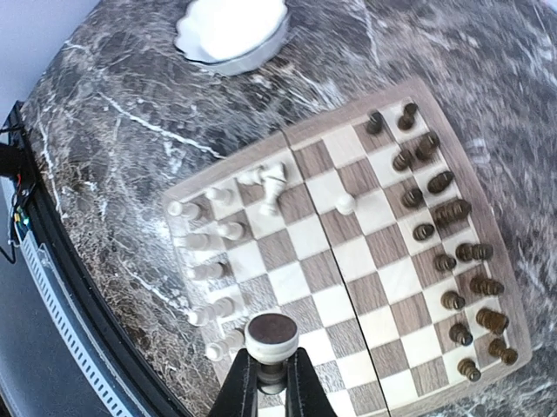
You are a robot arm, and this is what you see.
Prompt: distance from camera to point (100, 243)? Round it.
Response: 35 cm

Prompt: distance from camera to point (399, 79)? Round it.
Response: 27 cm

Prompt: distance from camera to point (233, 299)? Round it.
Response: 26 cm

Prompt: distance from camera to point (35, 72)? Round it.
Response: 50 cm

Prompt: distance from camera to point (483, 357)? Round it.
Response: 19 cm

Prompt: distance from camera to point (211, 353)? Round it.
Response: 21 cm

